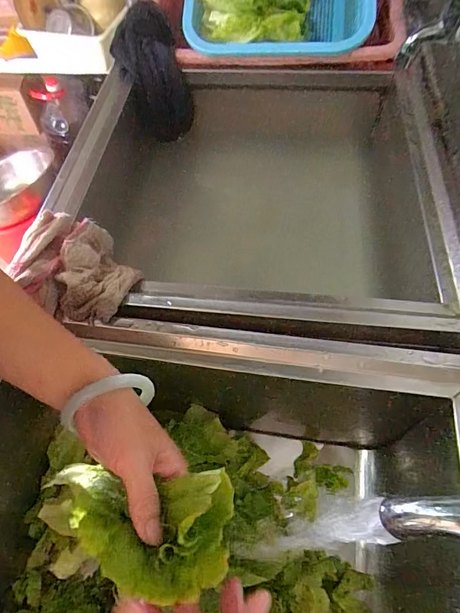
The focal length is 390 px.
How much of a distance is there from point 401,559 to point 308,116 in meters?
0.703

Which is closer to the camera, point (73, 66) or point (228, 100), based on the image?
point (228, 100)

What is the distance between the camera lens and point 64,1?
3.651 ft

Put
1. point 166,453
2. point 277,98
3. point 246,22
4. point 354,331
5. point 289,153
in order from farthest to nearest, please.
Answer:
point 289,153
point 277,98
point 246,22
point 354,331
point 166,453

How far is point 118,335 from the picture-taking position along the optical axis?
0.396 m

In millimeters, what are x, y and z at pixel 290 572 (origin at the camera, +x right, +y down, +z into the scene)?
(68, 301, 429)

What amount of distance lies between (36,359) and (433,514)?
0.285 meters

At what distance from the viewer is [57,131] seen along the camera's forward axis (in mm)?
1366

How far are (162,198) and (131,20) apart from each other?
0.378 m

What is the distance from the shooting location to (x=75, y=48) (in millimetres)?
1071

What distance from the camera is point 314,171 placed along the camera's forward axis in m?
0.840

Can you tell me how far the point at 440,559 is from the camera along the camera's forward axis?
424mm

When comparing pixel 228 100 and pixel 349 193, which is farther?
pixel 349 193

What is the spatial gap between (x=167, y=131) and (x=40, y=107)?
74.8cm

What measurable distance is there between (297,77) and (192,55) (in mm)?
180

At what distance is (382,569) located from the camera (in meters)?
0.439

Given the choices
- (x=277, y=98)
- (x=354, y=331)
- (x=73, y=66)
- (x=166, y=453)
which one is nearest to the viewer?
(x=166, y=453)

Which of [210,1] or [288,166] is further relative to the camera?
[288,166]

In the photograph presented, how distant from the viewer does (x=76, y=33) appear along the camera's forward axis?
3.386 ft

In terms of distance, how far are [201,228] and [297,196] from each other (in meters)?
0.275

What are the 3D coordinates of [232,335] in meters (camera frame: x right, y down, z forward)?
(0.001, 0.029, 0.387)

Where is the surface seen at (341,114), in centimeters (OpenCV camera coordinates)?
(19.8, -34.2, 73.9)

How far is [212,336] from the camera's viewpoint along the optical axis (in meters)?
0.387
